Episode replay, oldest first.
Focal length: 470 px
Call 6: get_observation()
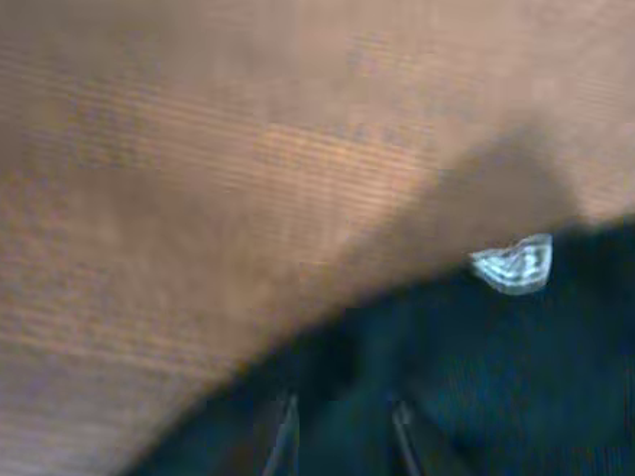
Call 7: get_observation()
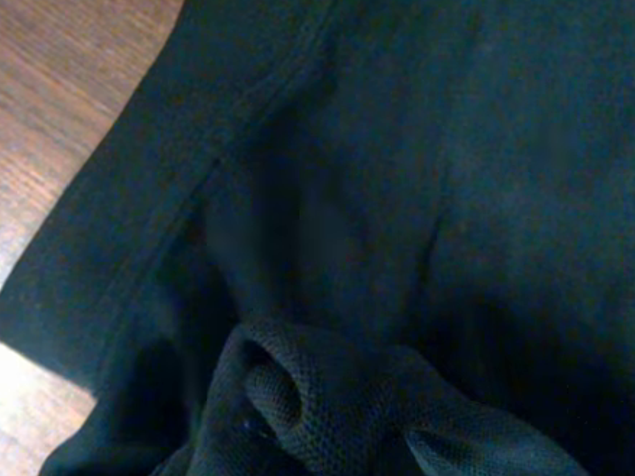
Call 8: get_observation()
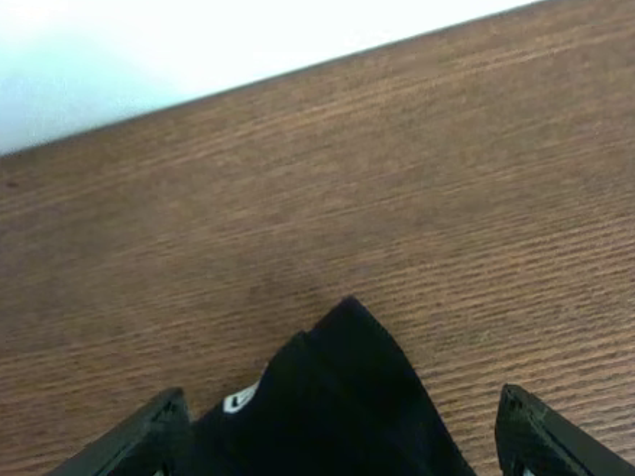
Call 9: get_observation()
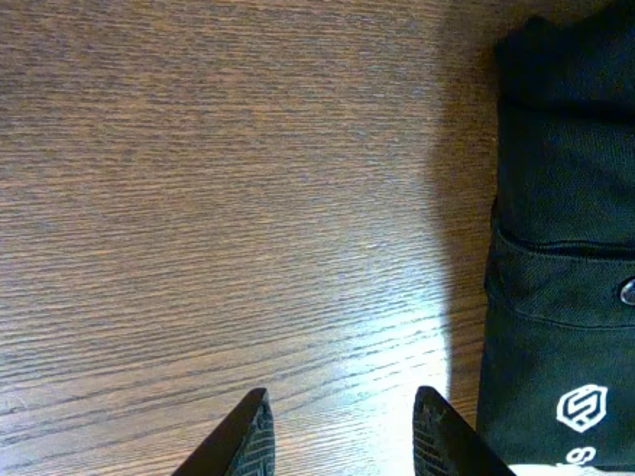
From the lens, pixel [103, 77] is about 0.136 metres away.
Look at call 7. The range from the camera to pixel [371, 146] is 0.176 metres.
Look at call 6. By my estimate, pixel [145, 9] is 0.123 metres from the camera.
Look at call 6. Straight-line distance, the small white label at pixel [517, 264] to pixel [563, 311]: 0.017 metres.
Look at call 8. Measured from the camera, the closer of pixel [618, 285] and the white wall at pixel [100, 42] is pixel [618, 285].
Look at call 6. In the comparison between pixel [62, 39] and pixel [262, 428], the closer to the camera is pixel [262, 428].
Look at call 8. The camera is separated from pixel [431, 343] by 0.128 metres.
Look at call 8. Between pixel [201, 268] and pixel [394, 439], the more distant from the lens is pixel [201, 268].
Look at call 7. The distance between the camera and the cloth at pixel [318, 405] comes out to 0.076 metres.
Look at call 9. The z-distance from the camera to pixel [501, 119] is 0.159 metres.
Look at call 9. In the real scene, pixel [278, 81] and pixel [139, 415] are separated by 0.124 metres, point to point.
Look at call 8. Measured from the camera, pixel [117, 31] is 0.154 metres away.
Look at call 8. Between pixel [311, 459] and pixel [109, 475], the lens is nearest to pixel [109, 475].
